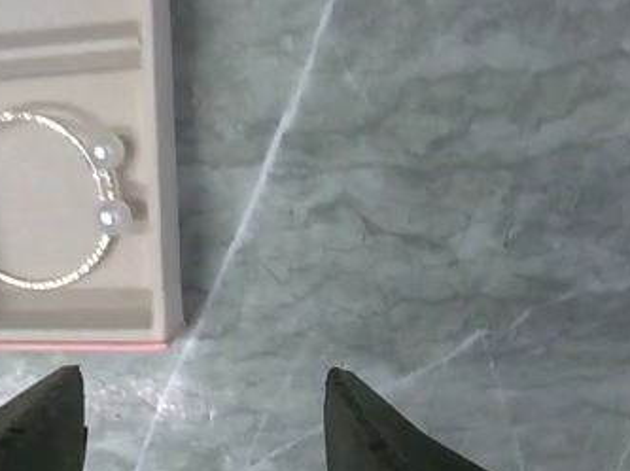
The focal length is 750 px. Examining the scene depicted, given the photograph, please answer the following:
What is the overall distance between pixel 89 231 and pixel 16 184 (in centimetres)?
2.9

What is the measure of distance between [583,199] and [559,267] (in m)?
0.022

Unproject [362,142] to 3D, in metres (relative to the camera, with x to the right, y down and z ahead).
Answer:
(0.014, -0.028, 0.237)

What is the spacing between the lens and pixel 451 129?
23.6cm

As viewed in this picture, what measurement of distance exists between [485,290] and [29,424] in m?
0.168

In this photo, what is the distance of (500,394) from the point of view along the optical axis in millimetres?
244

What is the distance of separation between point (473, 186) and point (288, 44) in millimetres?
72

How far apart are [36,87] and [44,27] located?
0.019 m

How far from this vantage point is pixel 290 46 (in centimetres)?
23.4

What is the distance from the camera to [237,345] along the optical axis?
0.244m

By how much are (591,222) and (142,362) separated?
149 mm

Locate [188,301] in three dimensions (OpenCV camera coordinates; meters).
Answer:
(-0.042, 0.022, 0.243)

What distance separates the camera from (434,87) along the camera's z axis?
235mm

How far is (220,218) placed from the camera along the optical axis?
24.0 cm

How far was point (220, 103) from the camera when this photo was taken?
0.236m

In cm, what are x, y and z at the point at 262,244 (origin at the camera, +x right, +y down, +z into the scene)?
(-1.7, 0.3, 24.0)

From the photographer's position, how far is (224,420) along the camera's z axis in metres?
0.247

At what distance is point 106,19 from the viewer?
0.763 feet
